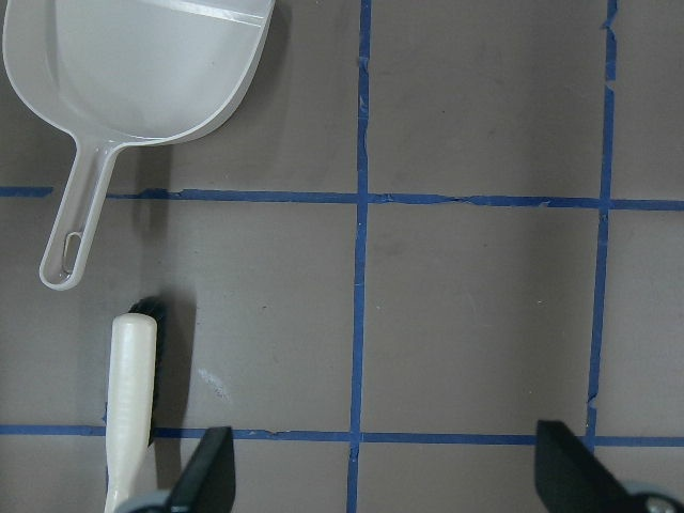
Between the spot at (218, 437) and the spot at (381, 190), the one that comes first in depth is the spot at (218, 437).
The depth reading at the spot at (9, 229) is forty-seven centimetres.
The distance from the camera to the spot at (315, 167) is forty-seven centimetres.
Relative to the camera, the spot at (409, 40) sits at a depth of forty-six centimetres.
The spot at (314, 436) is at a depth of forty-nine centimetres.
